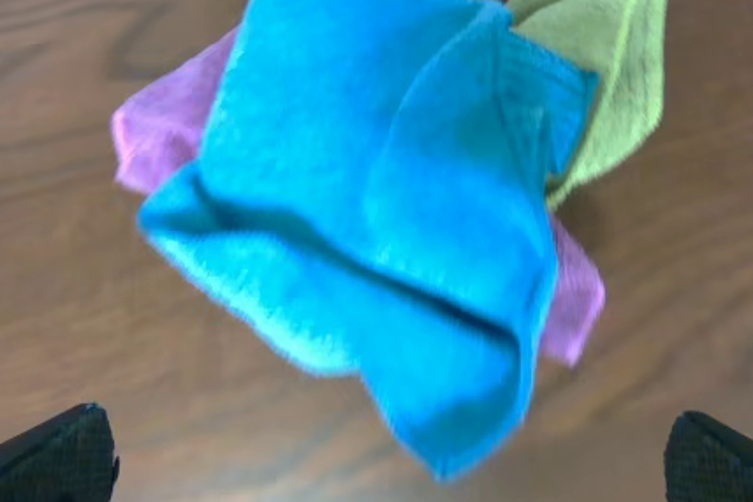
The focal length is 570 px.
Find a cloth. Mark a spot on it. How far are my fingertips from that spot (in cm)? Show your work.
Where the fingertips would meet: pixel (382, 455), depth ≈ 9.5 cm
Cloth: pixel (398, 110), depth ≈ 22.3 cm
Forward = object depth − fingertip depth = 22.3 − 9.5 = 12.8 cm
Right of the fingertips ≈ 0.6 cm
Down from the fingertips ≈ -8.8 cm
Straight-line distance = √(forward² + right² + down²) = √(12.8² + 0.6² + (-8.8)²) = 15.5 cm
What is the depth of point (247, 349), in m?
0.291
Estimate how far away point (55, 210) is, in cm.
31.3
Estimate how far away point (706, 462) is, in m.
0.083
